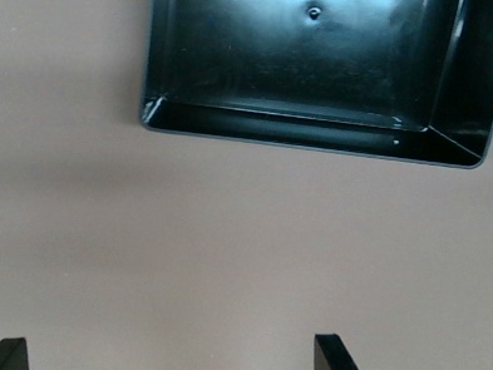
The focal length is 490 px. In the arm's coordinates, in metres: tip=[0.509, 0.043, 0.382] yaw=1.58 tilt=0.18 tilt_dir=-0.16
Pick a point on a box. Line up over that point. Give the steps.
Box: at (351, 8)
Spot straight below the gripper: (200, 121)
Gap right in the picture ≈ 0.159 m
Gap up in the picture ≈ 0.118 m
Picture right, in the arm's axes = (cos(yaw), sin(yaw)) = (cos(1.58), sin(1.58)) = (-0.009, 1.000)
Picture up, in the arm's axes = (-sin(yaw), cos(yaw)) = (-1.000, -0.009)
Move = gap right × picture right + gap up × picture up = 0.159 × (-0.009, 1.000) + 0.118 × (-1.000, -0.009) = (-0.119, 0.158) m
Goal = tip + move = (0.509, 0.043) + (-0.119, 0.158) = (0.390, 0.201) m
Distance to move = √((-0.119)² + 0.158²) = 0.198 m
Lined up before the move (within 0.02 m)? 0.198 ≥ 0.02, so no
